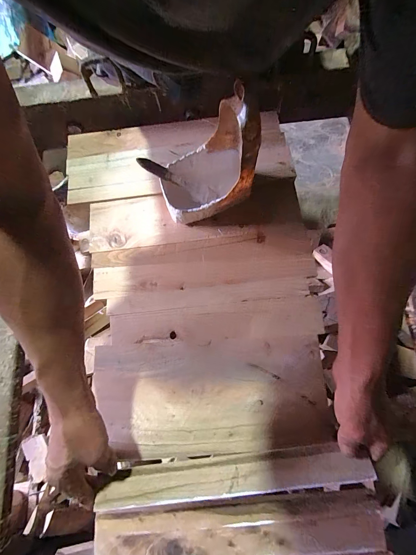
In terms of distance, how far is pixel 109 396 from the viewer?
43.5cm

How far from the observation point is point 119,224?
52.6 centimetres

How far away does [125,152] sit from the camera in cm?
56.5

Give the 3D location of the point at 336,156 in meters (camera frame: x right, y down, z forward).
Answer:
(0.674, -0.632, 1.408)

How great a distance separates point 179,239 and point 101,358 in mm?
246

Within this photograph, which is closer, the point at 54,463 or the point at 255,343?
the point at 54,463

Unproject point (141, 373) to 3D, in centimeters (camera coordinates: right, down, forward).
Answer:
(-10.9, 15.7, 44.1)

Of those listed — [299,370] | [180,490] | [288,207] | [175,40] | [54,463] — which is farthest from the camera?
[288,207]

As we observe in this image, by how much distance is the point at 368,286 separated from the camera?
0.278m

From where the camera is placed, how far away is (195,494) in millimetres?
348

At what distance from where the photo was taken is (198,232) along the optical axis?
0.510 metres

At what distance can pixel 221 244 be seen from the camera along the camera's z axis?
50.0cm

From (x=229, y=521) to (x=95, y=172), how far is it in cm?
63.9

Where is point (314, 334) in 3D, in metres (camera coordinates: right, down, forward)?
(0.174, 0.093, 0.442)

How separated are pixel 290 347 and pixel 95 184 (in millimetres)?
484

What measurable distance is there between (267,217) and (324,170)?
106.9 centimetres

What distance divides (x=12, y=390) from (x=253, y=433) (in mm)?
424

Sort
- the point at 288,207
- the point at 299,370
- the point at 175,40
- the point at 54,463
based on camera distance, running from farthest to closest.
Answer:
the point at 288,207
the point at 299,370
the point at 54,463
the point at 175,40

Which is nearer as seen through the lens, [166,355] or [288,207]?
[166,355]

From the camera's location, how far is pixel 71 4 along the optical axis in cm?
21.0

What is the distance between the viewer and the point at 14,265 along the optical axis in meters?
0.260

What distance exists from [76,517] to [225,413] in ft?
2.978

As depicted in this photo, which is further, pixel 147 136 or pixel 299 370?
pixel 147 136
